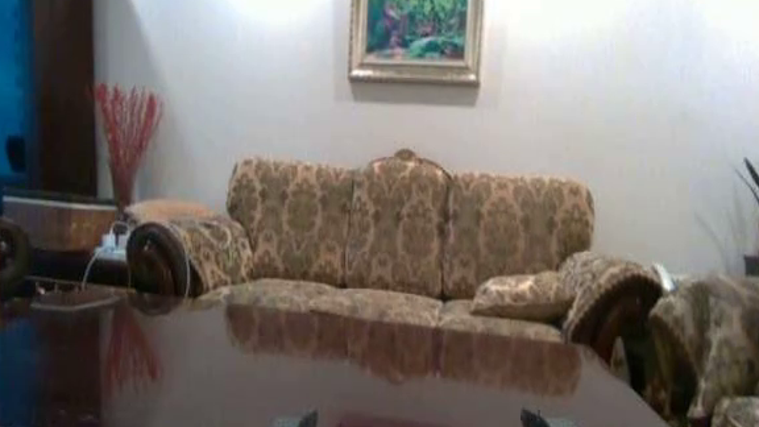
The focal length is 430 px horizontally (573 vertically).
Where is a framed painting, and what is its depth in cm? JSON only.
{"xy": [415, 32], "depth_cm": 253.2}
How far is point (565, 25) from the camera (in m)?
2.407
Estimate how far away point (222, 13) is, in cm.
270.8
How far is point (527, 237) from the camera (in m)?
2.181
